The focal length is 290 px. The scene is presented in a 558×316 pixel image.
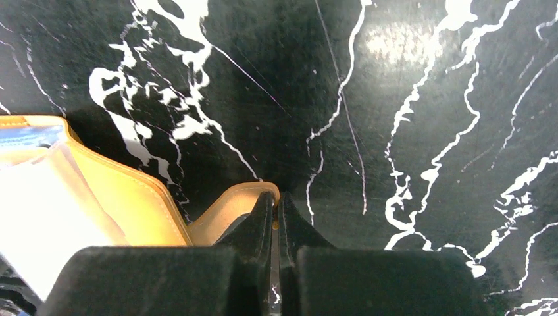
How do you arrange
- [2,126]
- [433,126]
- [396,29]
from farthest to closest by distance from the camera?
[2,126]
[433,126]
[396,29]

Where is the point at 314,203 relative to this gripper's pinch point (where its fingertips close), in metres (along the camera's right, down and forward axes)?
(0.020, 0.003, 0.002)

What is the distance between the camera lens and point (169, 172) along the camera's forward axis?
0.150m

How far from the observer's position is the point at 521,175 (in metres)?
0.125

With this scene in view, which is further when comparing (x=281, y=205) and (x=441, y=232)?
(x=441, y=232)

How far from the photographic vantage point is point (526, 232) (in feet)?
0.485

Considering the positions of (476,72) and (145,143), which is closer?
(476,72)

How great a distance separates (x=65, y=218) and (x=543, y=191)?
8.92 inches

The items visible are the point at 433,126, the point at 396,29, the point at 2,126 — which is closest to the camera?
the point at 396,29

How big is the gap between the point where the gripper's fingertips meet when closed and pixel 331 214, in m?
0.033

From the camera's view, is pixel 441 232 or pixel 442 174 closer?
pixel 442 174

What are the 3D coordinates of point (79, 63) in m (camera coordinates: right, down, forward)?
(-0.081, -0.040, 0.115)

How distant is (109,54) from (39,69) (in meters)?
0.035

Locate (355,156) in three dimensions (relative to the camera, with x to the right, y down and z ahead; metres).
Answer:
(0.034, -0.002, 0.129)

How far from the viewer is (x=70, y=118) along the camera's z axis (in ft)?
0.439

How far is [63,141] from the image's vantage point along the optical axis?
127mm

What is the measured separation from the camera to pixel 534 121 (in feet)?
0.356

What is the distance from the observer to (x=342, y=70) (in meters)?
0.104

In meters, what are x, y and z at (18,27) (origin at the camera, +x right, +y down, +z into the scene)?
(-0.100, -0.051, 0.108)

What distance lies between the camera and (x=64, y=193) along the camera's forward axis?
0.131 meters

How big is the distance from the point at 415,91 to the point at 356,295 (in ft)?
0.316

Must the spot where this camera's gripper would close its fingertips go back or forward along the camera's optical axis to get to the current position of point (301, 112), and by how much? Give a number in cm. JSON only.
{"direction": "back", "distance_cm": 3.2}

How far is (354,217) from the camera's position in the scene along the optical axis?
156mm

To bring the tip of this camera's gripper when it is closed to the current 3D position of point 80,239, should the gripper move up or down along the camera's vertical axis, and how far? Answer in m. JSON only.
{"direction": "down", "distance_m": 0.022}

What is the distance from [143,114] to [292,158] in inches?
2.76

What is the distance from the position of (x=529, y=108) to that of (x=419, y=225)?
0.246 feet

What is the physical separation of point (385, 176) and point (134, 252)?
121 millimetres
